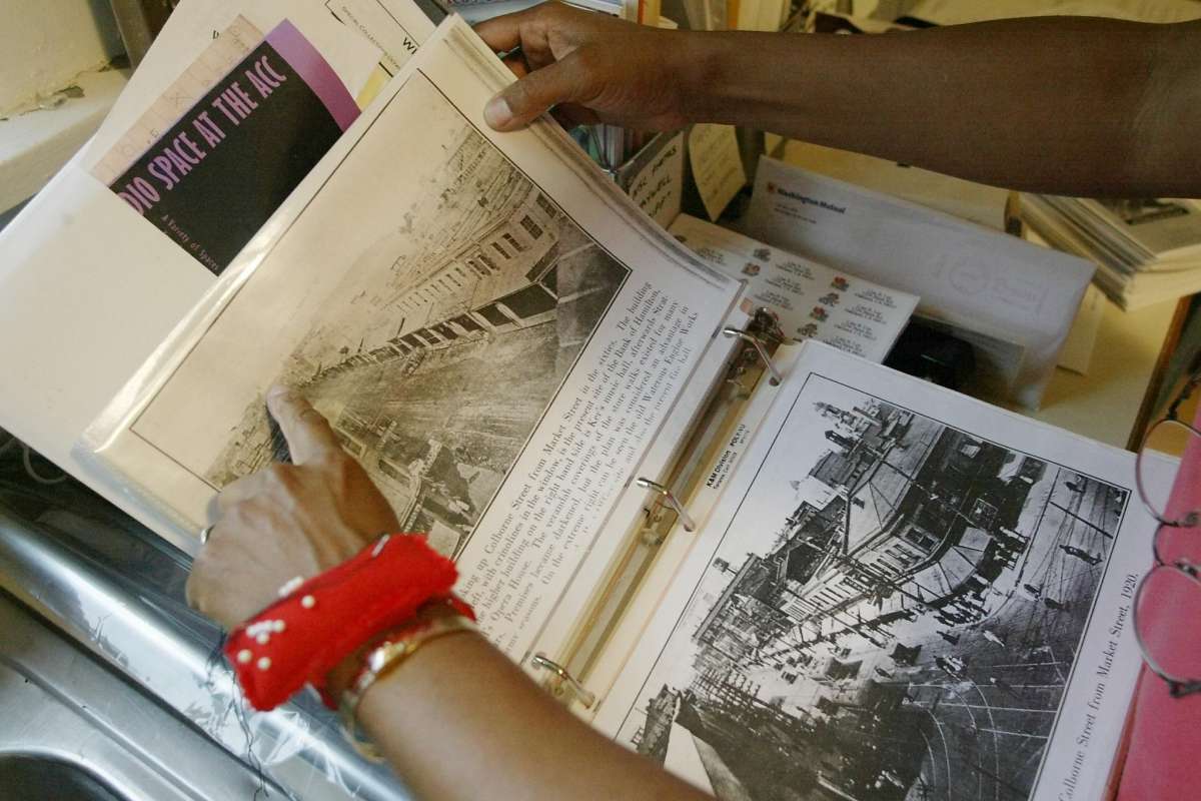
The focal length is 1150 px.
1. Give your best guess for how wide the black and white photograph at 415,331 is. Answer in cm. Answer in JSON.
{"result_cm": 22.8}
2. how long the red fabric wristband in real life
Answer in cm. Answer in JSON.
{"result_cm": 9.9}
3. Length of the gold bracelet at 390,663 (longest side) (cm)? Answer in JSON.
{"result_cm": 6.5}
